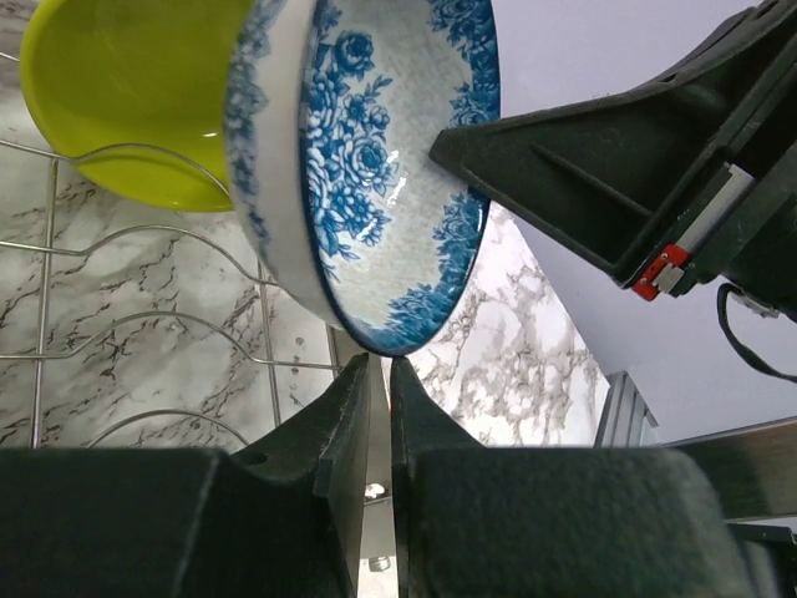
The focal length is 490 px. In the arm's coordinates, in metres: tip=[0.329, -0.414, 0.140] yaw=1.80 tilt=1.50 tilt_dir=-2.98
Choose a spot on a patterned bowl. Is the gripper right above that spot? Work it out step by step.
Patterned bowl: pixel (361, 187)
Spot straight below the gripper: (197, 453)
Offset right in the picture ≈ -0.011 m, after correcting for the viewing angle (in raw pixels, the point is right of the landing spot)
Offset up in the picture ≈ 0.070 m
Picture right, in the arm's axes = (cos(yaw), sin(yaw)) = (cos(1.80), sin(1.80)) = (-0.227, 0.974)
Picture up, in the arm's axes = (-sin(yaw), cos(yaw)) = (-0.974, -0.227)
Move = offset right * picture right + offset up * picture up = -0.011 * (-0.227, 0.974) + 0.070 * (-0.974, -0.227) = (-0.066, -0.027) m
Goal = tip + move = (0.329, -0.414) + (-0.066, -0.027) = (0.263, -0.441) m
Length of the move = sqrt((-0.066)^2 + (-0.027)^2) = 0.071 m
Lined up (within 0.02 m)? 0.071 >= 0.02, so no
